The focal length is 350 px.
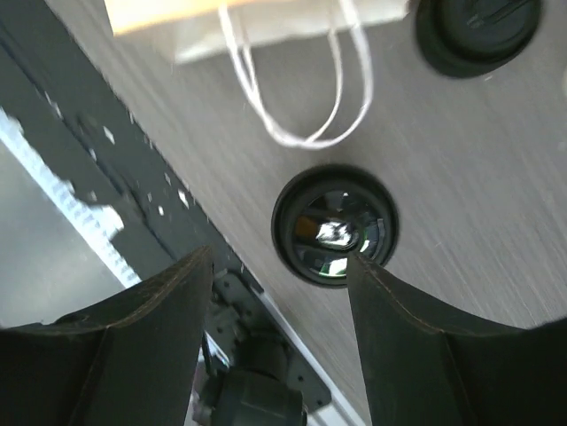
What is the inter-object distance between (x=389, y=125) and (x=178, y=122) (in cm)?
20.1

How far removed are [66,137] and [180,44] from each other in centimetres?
14.7

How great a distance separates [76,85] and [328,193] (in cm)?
27.4

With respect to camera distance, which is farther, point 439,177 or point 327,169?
point 439,177

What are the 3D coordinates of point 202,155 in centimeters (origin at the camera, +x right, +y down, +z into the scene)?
(-8.1, -5.6, 34.1)

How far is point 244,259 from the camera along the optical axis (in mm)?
368

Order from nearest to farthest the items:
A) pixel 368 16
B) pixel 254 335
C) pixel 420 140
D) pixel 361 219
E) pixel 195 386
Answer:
pixel 361 219
pixel 368 16
pixel 420 140
pixel 254 335
pixel 195 386

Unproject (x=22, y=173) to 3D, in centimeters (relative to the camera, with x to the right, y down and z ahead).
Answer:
(-27.3, -4.0, 35.7)

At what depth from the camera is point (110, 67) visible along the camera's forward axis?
0.324m

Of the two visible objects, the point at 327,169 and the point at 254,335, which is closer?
the point at 327,169

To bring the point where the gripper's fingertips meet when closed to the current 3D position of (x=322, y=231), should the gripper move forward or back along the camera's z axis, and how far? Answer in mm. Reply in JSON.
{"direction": "forward", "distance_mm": 79}

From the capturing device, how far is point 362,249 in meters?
0.231

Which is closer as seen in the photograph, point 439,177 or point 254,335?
point 439,177

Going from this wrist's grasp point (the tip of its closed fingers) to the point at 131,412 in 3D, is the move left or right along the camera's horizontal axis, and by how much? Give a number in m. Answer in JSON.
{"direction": "left", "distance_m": 0.031}

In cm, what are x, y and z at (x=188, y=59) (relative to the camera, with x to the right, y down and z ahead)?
(-8.9, -14.1, 31.8)

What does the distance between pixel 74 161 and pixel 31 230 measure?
99mm

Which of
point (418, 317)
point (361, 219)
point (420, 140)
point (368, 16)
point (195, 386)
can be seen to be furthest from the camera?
point (195, 386)

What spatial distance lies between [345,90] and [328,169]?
125mm

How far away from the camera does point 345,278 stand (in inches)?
9.39

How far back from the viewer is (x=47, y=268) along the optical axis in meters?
0.386

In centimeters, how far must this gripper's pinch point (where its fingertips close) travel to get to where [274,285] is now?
23.3

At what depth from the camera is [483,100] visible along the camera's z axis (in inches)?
12.29

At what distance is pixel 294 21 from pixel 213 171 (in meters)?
0.156

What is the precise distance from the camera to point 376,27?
302 mm

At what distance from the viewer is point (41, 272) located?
0.388 metres

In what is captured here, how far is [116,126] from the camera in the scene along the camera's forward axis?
0.338m

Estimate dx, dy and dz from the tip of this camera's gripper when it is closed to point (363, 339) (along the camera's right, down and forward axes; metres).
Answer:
(0.029, 0.025, -0.032)
